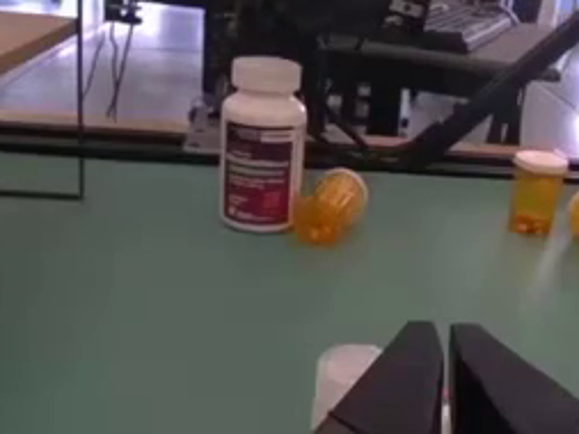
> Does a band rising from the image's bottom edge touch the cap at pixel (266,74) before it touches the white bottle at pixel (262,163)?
no
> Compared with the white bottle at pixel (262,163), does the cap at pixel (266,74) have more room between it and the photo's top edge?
no
